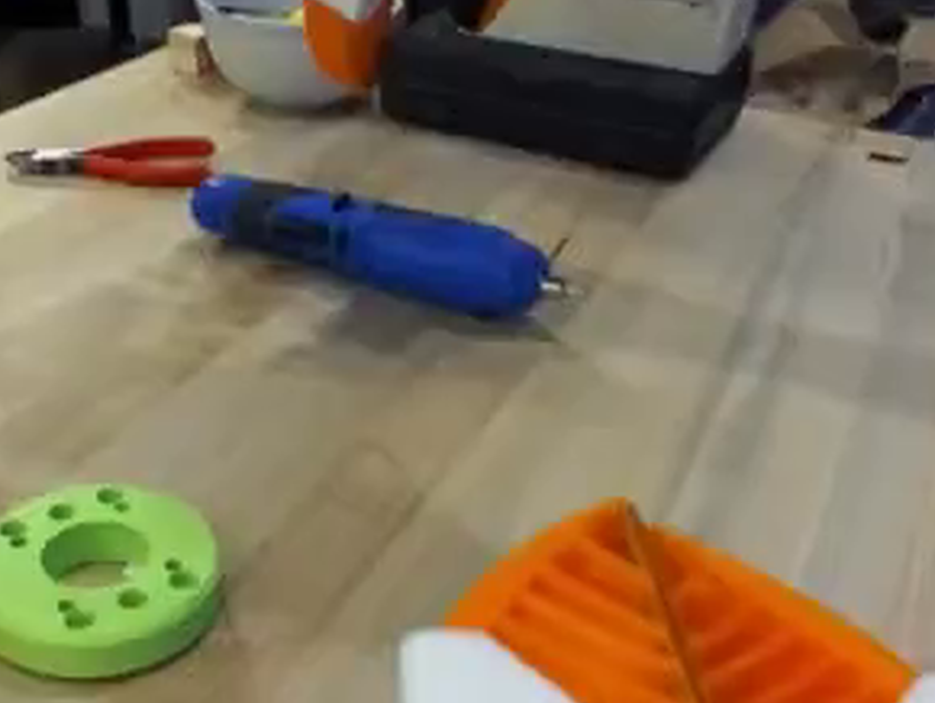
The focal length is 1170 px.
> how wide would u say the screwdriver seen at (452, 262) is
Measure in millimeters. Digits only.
41
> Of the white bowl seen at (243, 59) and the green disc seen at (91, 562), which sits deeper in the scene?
white bowl
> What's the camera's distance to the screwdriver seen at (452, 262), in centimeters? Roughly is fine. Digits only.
59
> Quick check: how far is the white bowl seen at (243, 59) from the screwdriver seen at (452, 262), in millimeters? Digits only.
335
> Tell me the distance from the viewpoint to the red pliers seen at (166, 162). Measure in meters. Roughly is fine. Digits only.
0.76
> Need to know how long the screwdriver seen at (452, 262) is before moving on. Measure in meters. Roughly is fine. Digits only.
0.21
